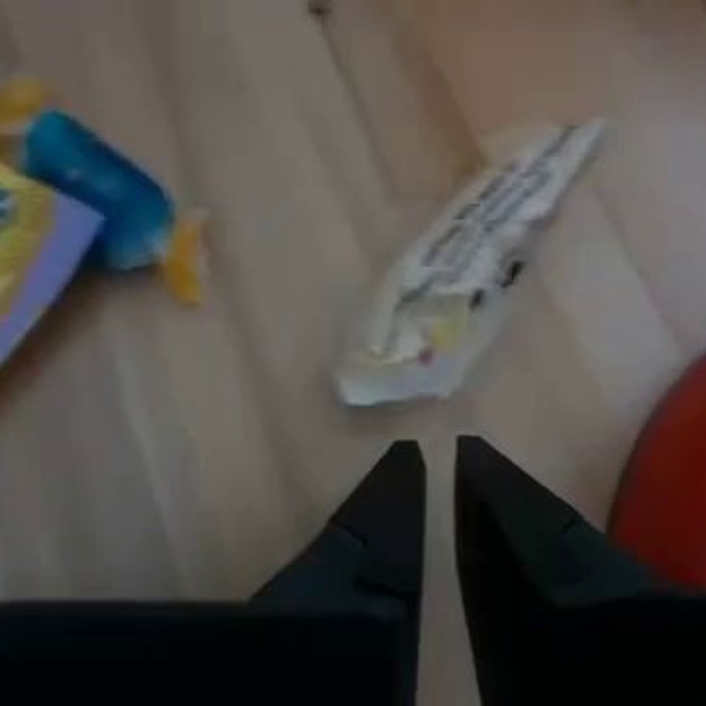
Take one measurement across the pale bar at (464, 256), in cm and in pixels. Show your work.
True size: about 2.2 cm
Edges: (425, 233), (512, 285)
Apparent size = sqrt((512 - 425)^2 + (285 - 233)^2) = 101 px
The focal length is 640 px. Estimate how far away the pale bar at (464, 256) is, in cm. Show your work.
Distance from the camera = focal length * true size / apparent size = 640 * 2.2 / 101 = 13.9 cm
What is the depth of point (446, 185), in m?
0.144
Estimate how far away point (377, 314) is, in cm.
12.3
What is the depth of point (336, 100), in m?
0.146
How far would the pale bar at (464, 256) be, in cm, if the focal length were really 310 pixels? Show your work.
Distance from the camera = focal length * true size / apparent size = 310 * 2.2 / 101 = 6.8 cm
